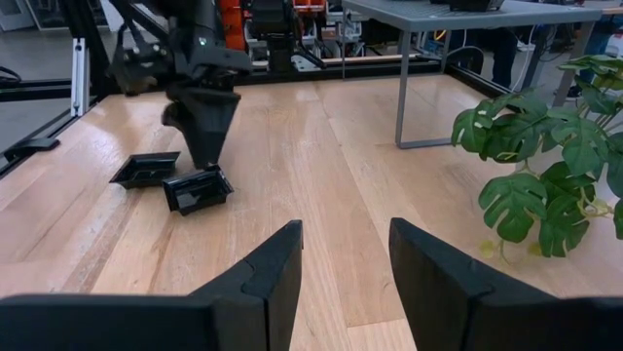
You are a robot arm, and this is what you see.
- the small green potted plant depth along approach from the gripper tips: 12.0cm.
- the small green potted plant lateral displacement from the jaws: Right by 17.2cm.
